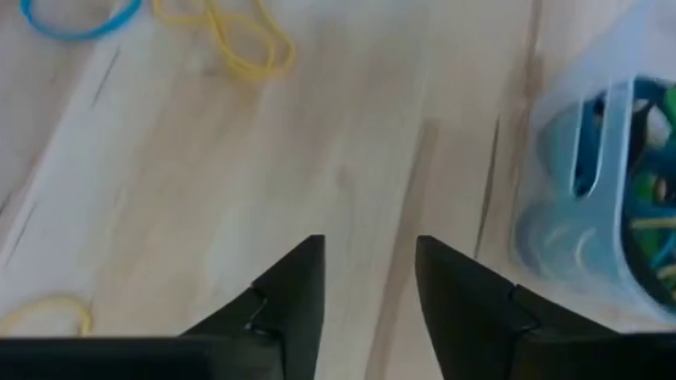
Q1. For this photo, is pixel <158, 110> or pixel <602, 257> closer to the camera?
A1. pixel <602, 257>

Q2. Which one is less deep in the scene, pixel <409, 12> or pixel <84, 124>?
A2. pixel <84, 124>

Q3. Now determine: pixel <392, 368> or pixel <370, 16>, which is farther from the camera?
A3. pixel <370, 16>

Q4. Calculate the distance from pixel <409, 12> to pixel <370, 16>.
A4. roughly 24 mm

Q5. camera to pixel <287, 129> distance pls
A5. roughly 210 mm

